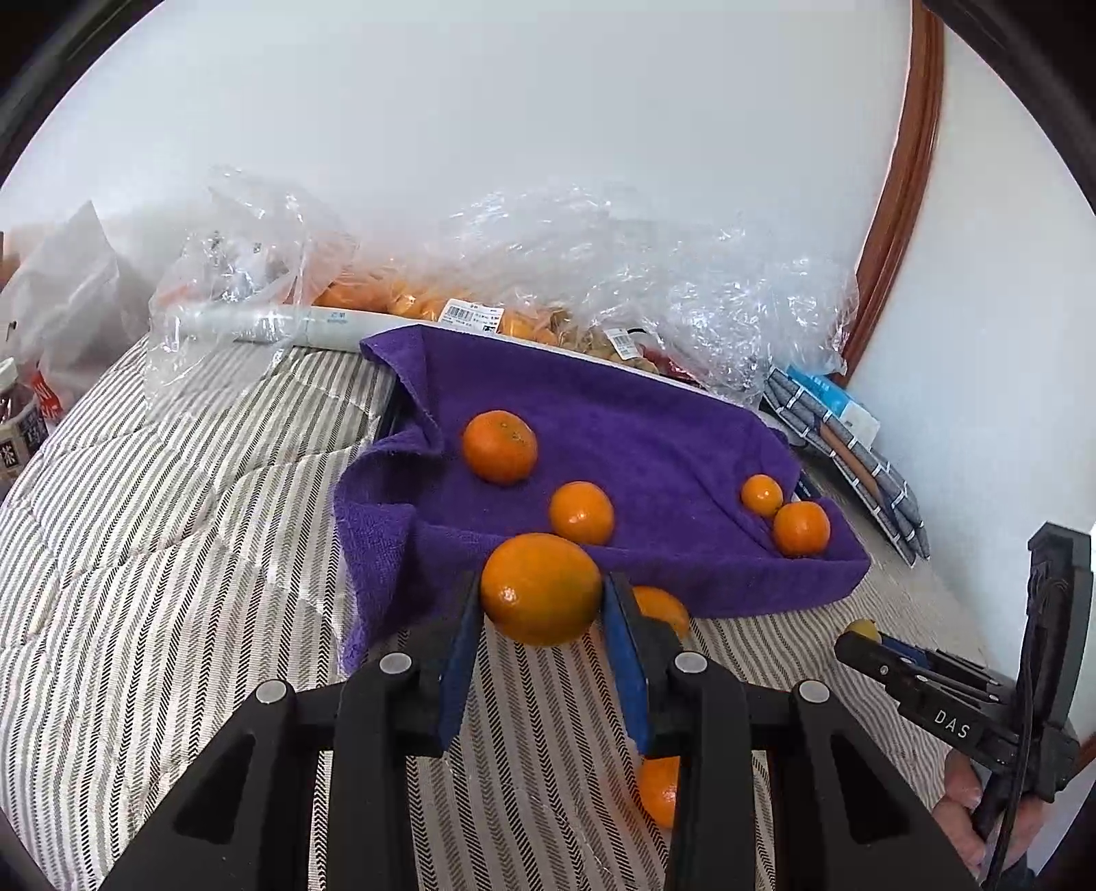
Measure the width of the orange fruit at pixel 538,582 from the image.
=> 33mm
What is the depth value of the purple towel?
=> 309mm
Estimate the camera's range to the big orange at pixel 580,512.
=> 198mm
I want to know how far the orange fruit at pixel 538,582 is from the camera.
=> 104mm
